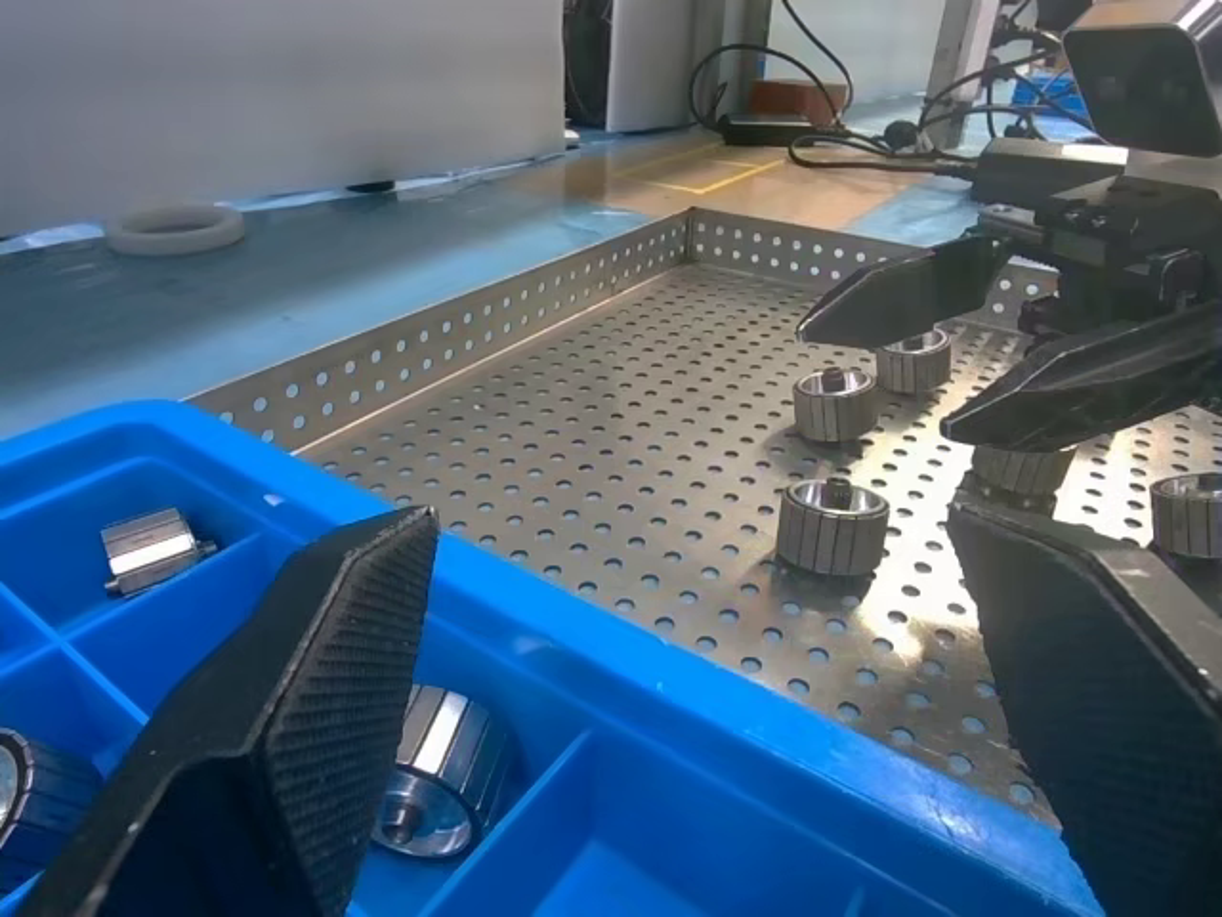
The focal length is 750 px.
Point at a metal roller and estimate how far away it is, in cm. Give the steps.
Location: (833, 520)
Endpoints: (779, 518), (884, 534)
Apparent span = sqrt((884 - 779)^2 + (534 - 518)^2) = 106 px
True span ≈ 3.6 cm
Distance = focal length * true span / apparent span = 750 * 3.6 / 106 = 25.5 cm
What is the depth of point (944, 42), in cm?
88.6
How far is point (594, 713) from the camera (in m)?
0.15
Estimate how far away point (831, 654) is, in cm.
22.4
